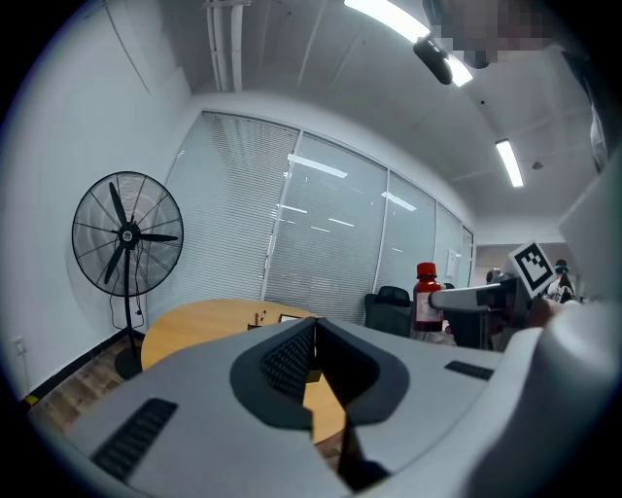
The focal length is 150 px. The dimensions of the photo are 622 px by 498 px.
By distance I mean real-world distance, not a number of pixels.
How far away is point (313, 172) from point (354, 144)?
678mm

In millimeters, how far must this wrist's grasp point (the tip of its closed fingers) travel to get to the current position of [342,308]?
1391

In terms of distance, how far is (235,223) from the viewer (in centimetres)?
109.9

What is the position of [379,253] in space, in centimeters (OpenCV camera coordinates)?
(71.6, 5.2, 148.7)

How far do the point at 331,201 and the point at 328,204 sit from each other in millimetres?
52

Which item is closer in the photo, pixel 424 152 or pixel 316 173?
pixel 316 173

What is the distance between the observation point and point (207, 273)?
40.48 inches

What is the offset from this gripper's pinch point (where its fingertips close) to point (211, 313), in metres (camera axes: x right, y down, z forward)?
(-0.556, 0.301, 0.557)

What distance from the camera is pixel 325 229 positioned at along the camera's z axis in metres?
1.315

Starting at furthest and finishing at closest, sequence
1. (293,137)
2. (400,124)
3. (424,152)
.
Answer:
(424,152) > (400,124) > (293,137)

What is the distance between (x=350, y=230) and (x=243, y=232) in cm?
96.5

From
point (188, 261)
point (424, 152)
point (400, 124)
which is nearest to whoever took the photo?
point (188, 261)

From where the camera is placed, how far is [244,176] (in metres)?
1.115

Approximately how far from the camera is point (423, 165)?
1818mm

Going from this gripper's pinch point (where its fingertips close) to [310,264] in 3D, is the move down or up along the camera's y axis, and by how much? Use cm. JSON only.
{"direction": "down", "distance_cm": 8.3}

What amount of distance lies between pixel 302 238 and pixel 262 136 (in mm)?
1053

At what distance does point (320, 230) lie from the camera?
1.302 m

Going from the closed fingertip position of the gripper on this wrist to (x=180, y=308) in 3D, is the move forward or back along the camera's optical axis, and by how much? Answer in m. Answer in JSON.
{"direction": "forward", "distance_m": 0.476}

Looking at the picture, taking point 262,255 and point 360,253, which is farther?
point 360,253

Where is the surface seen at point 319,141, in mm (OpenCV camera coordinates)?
(70, -1100, 1313)

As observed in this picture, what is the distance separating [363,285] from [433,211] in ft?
5.537

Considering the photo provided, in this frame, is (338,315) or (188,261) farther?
(338,315)

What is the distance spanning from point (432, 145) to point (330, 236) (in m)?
2.540

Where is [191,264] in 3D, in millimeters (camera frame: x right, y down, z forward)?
(-973, 126, 990)

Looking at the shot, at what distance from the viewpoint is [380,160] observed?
1539 millimetres

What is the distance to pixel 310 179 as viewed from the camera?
128.1 centimetres

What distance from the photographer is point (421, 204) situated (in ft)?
5.714
